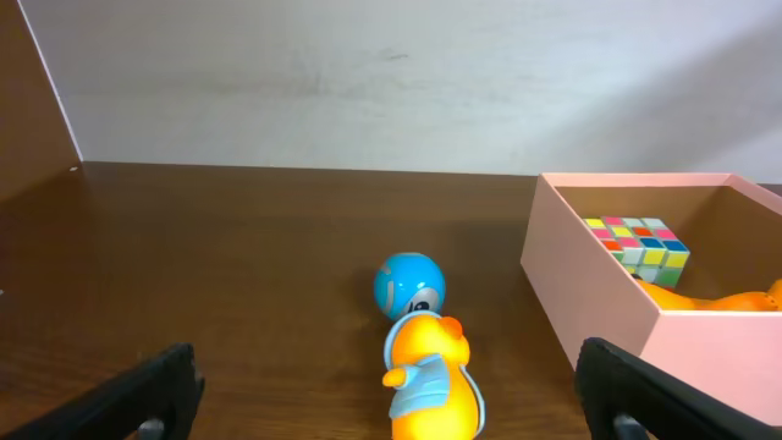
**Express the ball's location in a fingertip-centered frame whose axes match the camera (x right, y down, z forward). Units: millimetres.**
(14, 13, 219)

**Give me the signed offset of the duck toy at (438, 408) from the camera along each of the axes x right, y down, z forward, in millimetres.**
(26, 105, 222)

